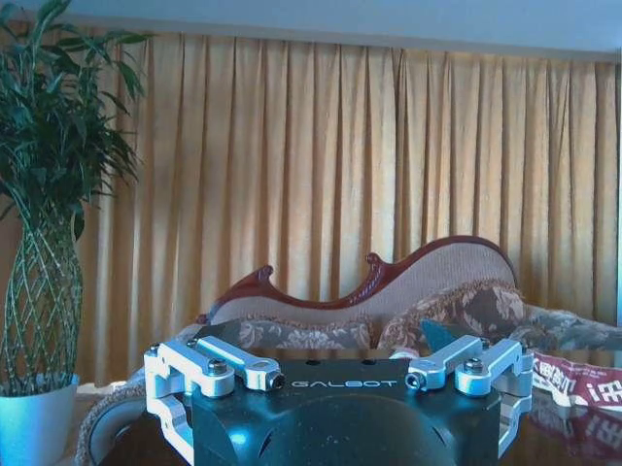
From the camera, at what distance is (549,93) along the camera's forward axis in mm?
2712

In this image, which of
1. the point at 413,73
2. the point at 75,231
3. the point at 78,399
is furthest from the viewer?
the point at 413,73

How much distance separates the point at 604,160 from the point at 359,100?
179.6 centimetres

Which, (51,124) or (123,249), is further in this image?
(123,249)

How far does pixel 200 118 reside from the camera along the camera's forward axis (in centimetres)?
248.2

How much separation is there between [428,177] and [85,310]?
239.3 cm

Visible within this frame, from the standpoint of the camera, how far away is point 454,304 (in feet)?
5.854

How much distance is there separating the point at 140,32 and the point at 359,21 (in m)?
1.395

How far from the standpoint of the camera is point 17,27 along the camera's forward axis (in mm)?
2286

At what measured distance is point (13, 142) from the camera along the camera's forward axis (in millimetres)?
1607

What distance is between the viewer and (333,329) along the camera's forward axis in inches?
70.68

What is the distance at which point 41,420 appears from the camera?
1664mm

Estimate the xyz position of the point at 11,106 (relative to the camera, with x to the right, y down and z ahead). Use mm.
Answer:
(-1278, -556, 1606)

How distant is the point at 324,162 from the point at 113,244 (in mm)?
1457

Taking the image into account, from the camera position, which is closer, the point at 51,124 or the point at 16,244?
the point at 51,124

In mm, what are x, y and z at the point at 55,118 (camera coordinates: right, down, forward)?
(-1146, -529, 1689)

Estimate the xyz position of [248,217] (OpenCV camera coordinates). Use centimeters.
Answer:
(-42.5, -12.9, 251.1)

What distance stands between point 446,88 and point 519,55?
56.3 centimetres

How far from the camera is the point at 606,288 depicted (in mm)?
2672

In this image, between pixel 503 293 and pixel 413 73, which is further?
pixel 413 73

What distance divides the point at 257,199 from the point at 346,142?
70.7cm

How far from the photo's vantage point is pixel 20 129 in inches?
62.50

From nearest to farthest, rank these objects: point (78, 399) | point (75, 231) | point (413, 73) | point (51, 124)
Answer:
point (51, 124) < point (75, 231) < point (78, 399) < point (413, 73)
